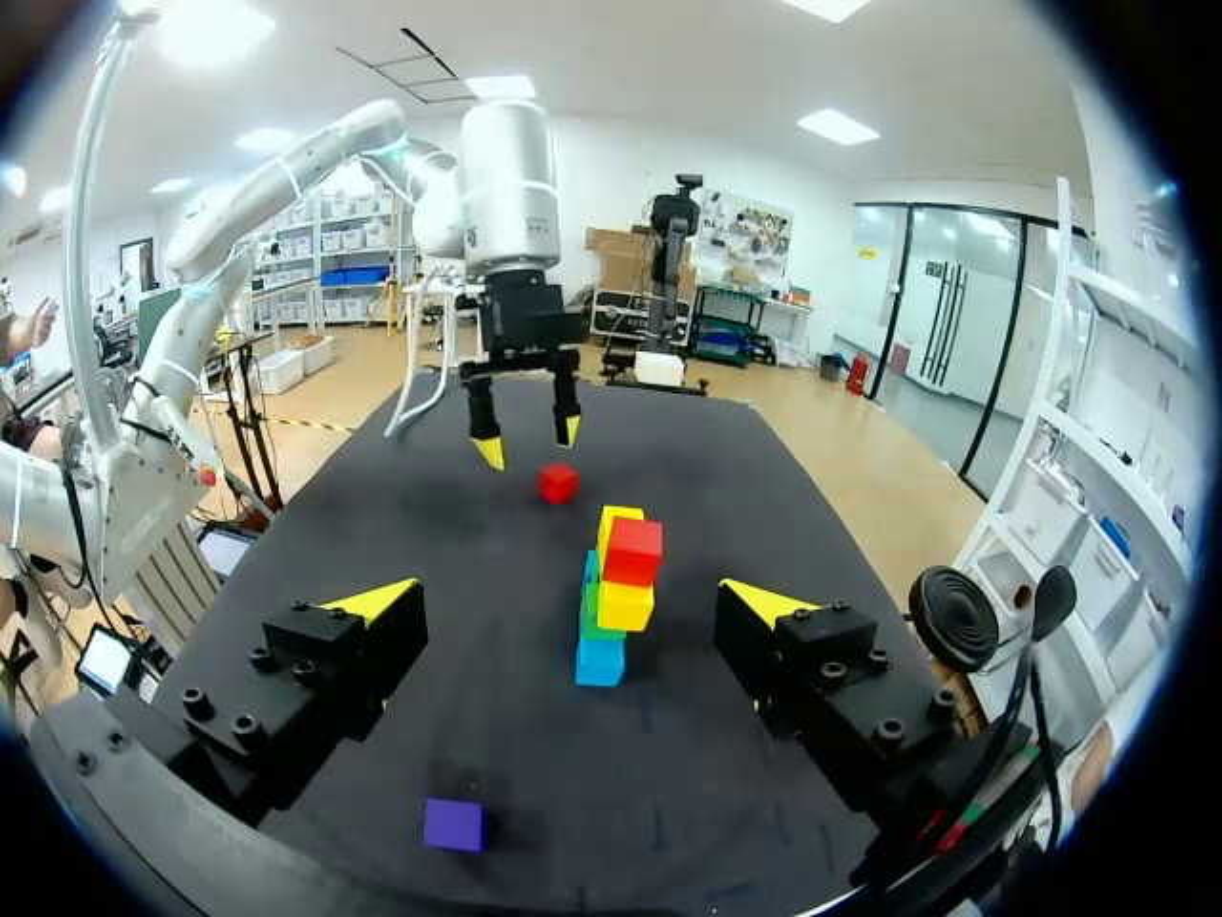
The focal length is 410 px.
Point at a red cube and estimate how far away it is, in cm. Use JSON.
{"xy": [634, 545], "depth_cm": 22.2}
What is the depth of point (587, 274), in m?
4.09
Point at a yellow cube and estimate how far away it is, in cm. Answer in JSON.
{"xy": [625, 606], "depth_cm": 22.6}
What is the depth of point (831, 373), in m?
4.02
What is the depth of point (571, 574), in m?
0.35
